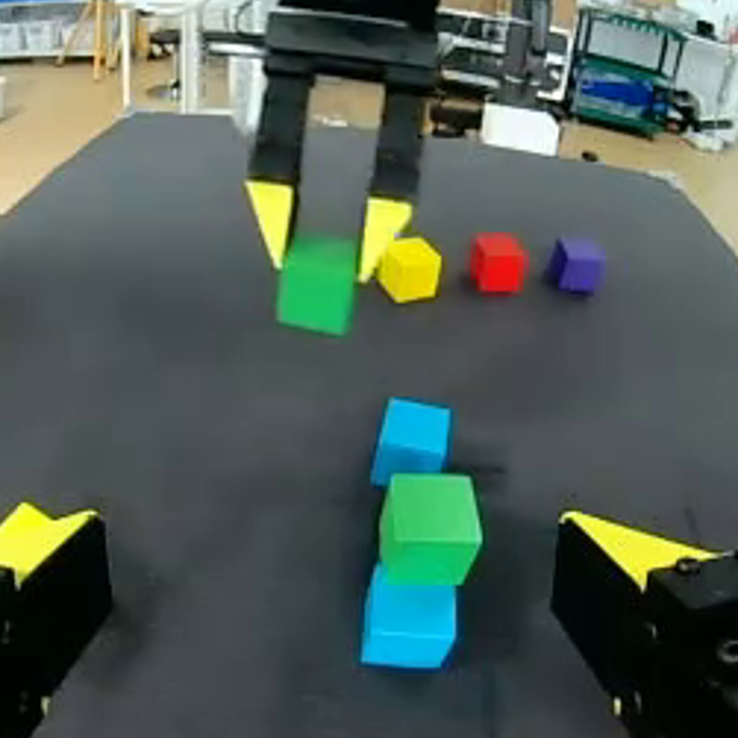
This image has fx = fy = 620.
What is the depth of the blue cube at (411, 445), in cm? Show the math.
Actual span ≈ 3.1 cm
Edges: (377, 439), (446, 453)
Apparent span = sqrt((446 - 377)^2 + (453 - 439)^2) = 70 px
Distance from the camera = focal length * actual span / apparent span = 620 * 3.1 / 70 = 27.5 cm
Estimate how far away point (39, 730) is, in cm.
16.2
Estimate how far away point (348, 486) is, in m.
0.282
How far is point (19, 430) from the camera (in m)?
0.283
